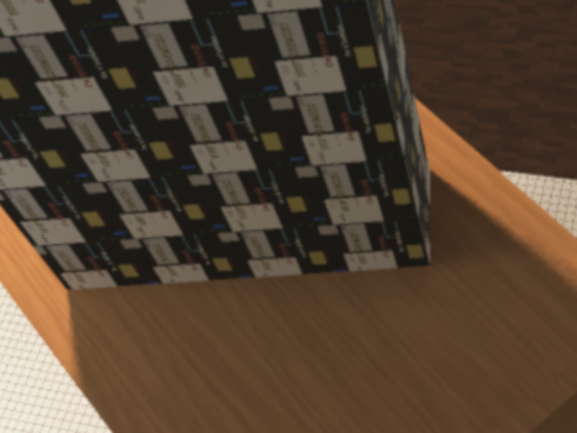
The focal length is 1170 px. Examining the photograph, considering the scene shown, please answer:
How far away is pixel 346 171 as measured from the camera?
0.534 m

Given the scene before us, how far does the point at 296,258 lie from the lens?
23.72 inches

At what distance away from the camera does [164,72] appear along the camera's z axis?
0.484 metres

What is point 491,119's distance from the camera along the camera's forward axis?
2.212m

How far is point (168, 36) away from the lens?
1.525 feet

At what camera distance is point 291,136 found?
1.688 ft

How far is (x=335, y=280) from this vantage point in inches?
24.02
